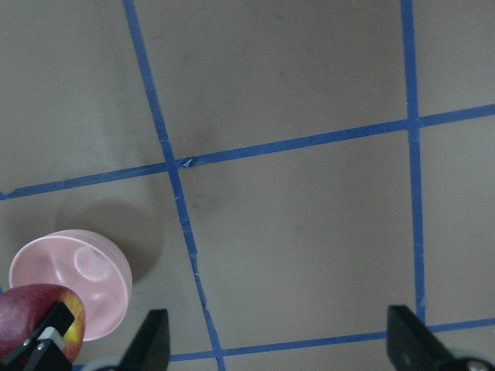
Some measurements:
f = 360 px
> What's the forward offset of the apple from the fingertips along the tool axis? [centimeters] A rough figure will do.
Around 13 cm forward.
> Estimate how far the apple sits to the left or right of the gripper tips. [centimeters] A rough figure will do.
Maybe 20 cm to the left.
